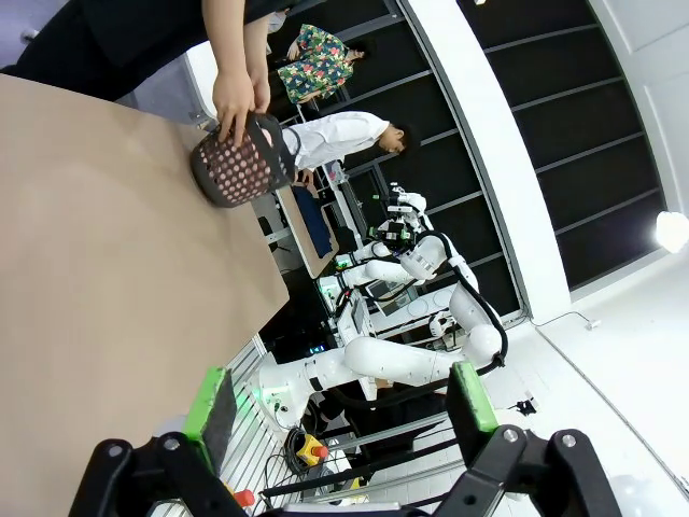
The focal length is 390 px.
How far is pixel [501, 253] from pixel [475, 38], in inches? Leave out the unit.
101.4
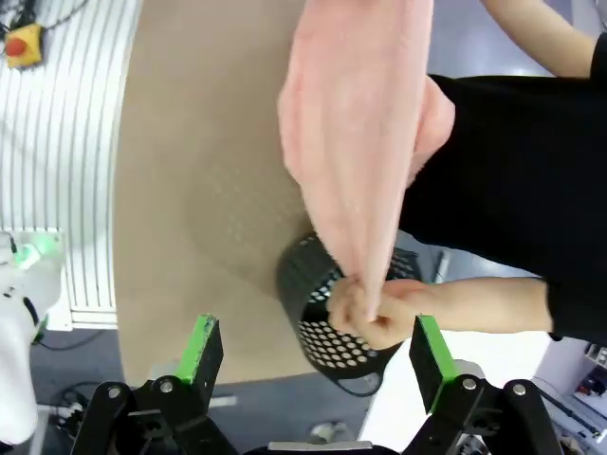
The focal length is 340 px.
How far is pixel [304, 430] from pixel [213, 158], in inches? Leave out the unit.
82.3
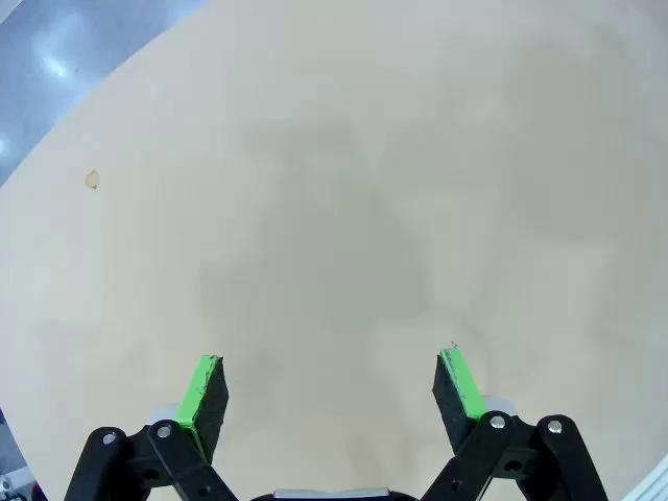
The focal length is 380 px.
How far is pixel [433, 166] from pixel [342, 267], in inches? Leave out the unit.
3.8
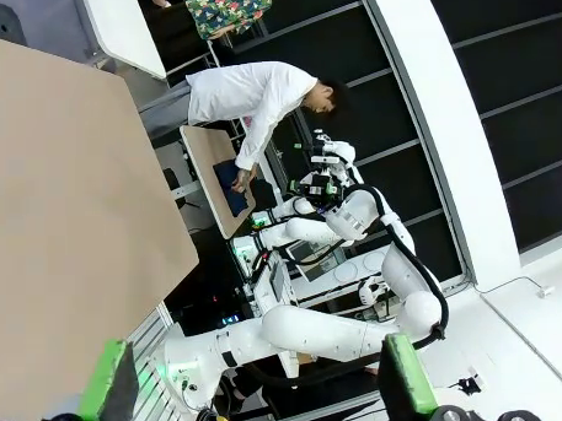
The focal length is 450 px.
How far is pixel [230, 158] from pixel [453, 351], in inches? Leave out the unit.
100.7
